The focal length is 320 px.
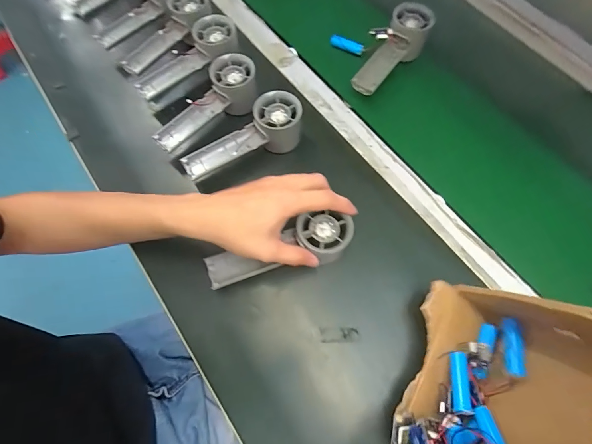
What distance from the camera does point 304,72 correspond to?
46.7 cm

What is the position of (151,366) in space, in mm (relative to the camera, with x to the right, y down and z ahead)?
(-207, 207, 456)

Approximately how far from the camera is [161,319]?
49.8 centimetres

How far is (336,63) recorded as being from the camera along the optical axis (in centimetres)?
101.8

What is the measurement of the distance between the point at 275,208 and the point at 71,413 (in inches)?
16.63

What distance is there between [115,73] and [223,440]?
1.819ft

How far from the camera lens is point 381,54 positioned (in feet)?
1.474

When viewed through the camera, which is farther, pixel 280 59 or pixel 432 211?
pixel 280 59

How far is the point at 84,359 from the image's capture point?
1.482 feet

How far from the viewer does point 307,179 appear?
0.321 meters

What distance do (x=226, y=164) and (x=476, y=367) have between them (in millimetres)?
344

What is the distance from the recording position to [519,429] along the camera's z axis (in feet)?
0.888

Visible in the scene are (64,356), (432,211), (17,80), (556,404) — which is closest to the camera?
(556,404)

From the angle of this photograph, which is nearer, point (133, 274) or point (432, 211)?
point (432, 211)

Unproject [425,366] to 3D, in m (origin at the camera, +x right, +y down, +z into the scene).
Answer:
(0.124, 0.138, 0.303)

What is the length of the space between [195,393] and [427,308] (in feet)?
1.103

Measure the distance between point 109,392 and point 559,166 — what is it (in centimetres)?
144.5

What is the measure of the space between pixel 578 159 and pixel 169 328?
1359mm

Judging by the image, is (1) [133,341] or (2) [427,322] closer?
(2) [427,322]

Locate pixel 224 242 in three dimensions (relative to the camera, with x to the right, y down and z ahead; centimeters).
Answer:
(-6.6, 1.8, 29.0)

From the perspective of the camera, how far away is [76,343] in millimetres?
453

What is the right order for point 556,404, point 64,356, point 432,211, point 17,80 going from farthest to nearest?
point 17,80
point 64,356
point 432,211
point 556,404

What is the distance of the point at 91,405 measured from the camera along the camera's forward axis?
0.442 metres
